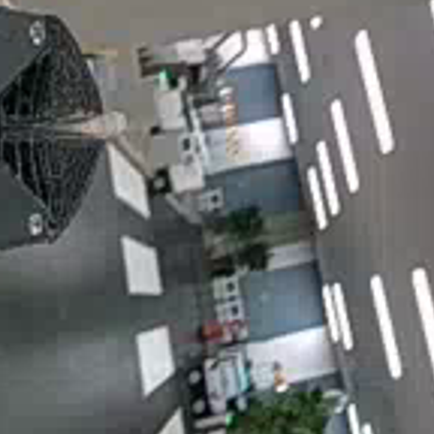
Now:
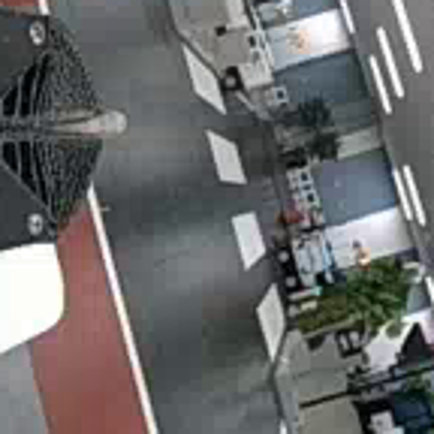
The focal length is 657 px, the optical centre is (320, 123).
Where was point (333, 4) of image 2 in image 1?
[277, 112]
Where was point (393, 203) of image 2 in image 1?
[320, 322]
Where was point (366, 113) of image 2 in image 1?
[301, 225]
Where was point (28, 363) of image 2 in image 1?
out of view
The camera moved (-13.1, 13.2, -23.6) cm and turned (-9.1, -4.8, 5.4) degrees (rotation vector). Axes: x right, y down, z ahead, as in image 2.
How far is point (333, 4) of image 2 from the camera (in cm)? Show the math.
Same point in image 1: (277, 112)
Lens distortion: small
Corrected for the turn = (277, 112) rotated by (9.1, 4.8, -5.4) degrees = (326, 8)
Shift in x = 326 - 333 = -7 px, too small to triangulate
Depth ≈ 1306.9 cm
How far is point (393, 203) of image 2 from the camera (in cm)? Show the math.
Same point in image 1: (320, 322)
Lens distortion: small
Corrected for the turn = (320, 322) rotated by (9.1, 4.8, -5.4) degrees = (388, 210)
Shift in y = 210 - 203 = 7 px, too small to triangulate
Depth ≈ 1373.3 cm
